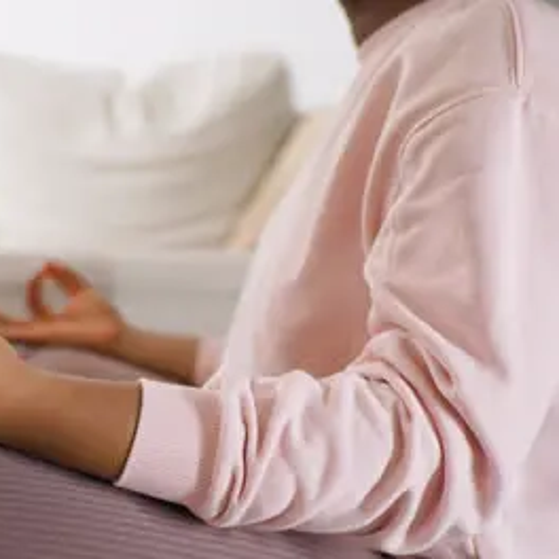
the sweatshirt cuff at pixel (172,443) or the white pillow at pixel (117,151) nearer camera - The sweatshirt cuff
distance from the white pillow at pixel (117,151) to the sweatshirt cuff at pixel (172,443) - 2296 millimetres
